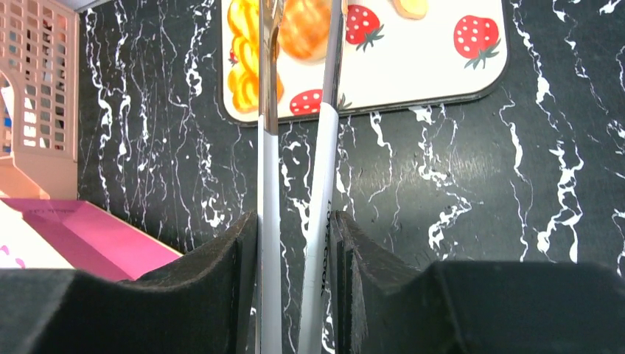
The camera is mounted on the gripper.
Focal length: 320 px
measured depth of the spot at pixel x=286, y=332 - 0.402 m.
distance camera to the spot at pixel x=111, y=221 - 0.440 m.
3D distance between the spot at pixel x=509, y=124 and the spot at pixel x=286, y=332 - 0.359 m.
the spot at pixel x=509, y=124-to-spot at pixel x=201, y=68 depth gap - 0.116 m.
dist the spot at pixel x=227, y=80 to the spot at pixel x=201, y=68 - 0.063 m.
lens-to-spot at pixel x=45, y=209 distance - 0.414 m.
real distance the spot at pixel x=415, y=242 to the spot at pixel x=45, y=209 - 0.472 m.
